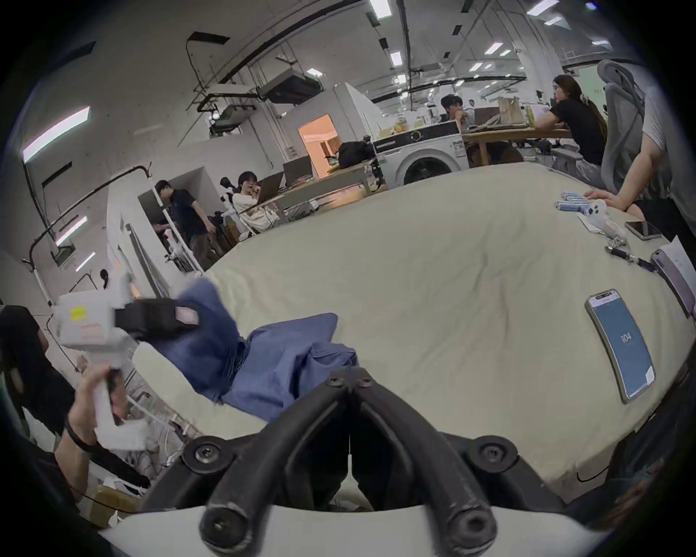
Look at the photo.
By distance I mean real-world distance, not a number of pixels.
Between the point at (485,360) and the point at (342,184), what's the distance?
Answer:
about 4.5 feet
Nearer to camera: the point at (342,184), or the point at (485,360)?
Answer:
the point at (485,360)
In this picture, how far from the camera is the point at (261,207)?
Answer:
about 4.5 feet
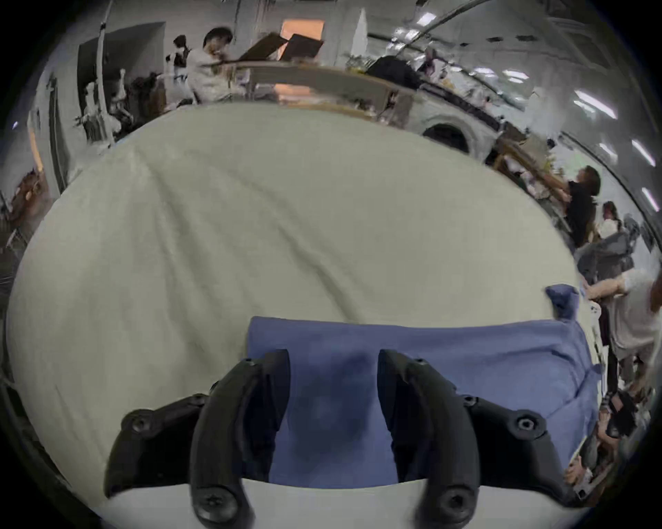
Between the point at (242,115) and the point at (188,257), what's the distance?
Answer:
about 1.7 feet
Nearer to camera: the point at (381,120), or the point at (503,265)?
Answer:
the point at (503,265)
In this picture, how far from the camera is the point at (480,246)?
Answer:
about 0.8 feet
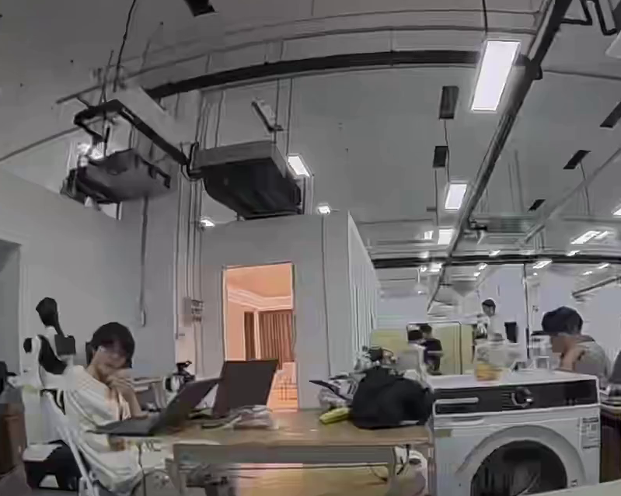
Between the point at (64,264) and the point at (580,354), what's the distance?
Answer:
about 18.1 feet
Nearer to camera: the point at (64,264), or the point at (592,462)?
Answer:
the point at (592,462)
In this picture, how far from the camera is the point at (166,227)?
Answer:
about 21.2 feet
